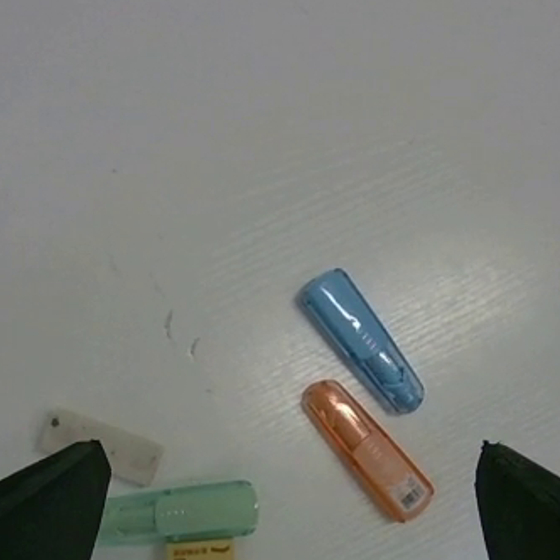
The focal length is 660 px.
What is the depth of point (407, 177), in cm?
36.3
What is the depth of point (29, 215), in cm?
31.8
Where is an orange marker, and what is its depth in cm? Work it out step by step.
Pixel: (388, 476)
Endpoints: (309, 387), (420, 511)
Size in the image = √((420 − 309)² + (511 − 387)²) = 166 px
True size ≈ 8.6 cm
Distance from the camera = focal length × true size / size in the image = 660 × 8.6 / 166 = 34.2 cm
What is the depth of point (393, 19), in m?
0.369
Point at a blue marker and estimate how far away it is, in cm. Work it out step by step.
Pixel: (333, 301)
Endpoints: (316, 279), (413, 408)
Size in the image = √((413 − 316)² + (408 − 279)²) = 161 px
True size ≈ 8.4 cm
Distance from the camera = focal length × true size / size in the image = 660 × 8.4 / 161 = 34.4 cm
